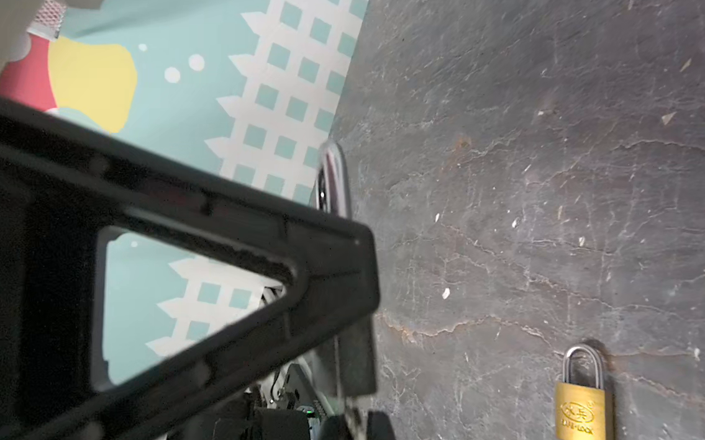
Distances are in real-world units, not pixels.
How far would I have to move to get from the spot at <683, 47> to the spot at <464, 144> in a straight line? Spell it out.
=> Fifteen centimetres
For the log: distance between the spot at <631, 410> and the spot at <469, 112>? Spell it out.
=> Twenty-two centimetres
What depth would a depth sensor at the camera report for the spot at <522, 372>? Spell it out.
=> Twenty-four centimetres
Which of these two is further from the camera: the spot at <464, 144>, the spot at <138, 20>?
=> The spot at <138, 20>
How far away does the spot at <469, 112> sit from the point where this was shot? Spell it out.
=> Thirty-three centimetres
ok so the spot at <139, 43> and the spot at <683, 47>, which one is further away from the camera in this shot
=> The spot at <139, 43>
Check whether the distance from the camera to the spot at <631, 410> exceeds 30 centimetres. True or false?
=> False
